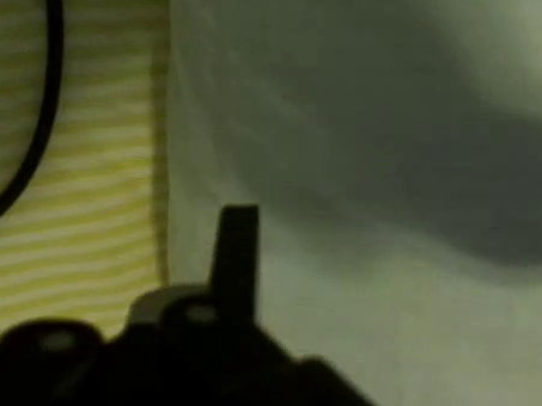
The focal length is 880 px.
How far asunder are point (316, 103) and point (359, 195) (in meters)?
0.020

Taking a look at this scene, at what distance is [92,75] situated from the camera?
10.73 inches

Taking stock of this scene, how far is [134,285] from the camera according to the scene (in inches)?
12.44

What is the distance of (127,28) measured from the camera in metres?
0.270

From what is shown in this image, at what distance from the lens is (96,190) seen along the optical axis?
0.291 metres

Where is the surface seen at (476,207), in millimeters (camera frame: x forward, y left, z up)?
(165, -39, -1)

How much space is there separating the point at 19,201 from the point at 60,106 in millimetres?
34

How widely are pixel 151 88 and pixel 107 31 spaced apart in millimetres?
25

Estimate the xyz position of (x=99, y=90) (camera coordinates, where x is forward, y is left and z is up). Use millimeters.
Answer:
(275, 54, 36)

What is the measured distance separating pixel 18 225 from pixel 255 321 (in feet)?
0.594

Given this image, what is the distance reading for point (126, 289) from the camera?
31.5cm

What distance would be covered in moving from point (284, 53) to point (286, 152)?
0.063 ft

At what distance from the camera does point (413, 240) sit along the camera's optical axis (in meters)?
0.169

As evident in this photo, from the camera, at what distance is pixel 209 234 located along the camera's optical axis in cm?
18.6

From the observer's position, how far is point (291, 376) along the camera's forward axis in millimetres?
100

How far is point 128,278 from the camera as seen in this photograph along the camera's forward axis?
1.028ft

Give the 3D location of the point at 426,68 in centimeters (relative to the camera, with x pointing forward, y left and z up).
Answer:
(15.6, -2.8, 2.4)

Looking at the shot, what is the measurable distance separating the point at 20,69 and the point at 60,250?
0.215ft
